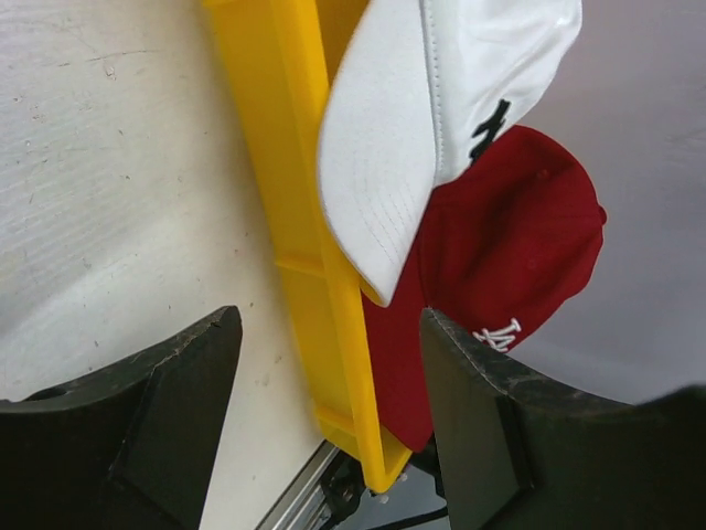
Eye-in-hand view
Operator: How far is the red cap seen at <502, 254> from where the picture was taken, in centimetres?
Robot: 28.6 cm or so.
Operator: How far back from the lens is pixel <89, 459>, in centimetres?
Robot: Roughly 6.4 cm from the viewpoint.
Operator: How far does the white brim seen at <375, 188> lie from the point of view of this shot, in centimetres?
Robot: The depth is 18.6 cm.
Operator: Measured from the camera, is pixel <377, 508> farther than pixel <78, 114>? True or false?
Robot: True.
